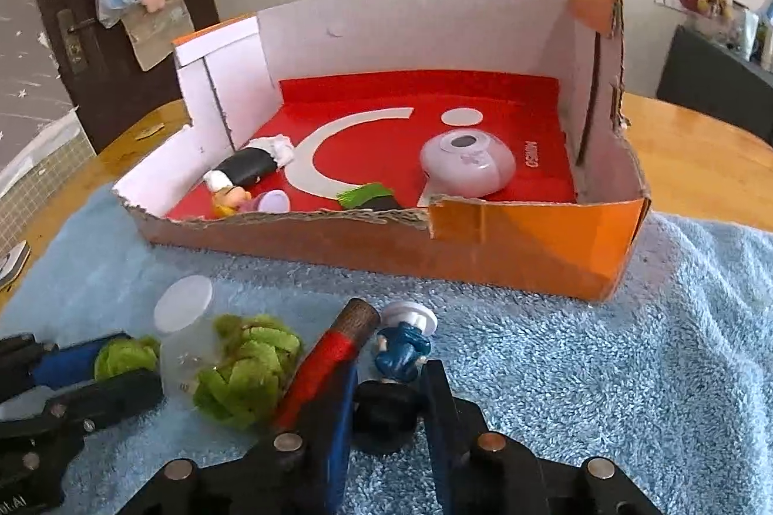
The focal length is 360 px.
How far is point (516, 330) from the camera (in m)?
0.13
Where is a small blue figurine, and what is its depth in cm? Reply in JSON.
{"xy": [410, 322], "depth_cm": 12.3}
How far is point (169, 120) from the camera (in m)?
0.42
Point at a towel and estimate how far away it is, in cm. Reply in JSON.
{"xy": [661, 354], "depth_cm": 11.0}
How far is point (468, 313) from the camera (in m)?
0.14
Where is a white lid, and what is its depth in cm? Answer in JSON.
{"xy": [188, 299], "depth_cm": 15.4}
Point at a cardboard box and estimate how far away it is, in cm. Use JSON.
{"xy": [478, 44], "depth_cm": 23.3}
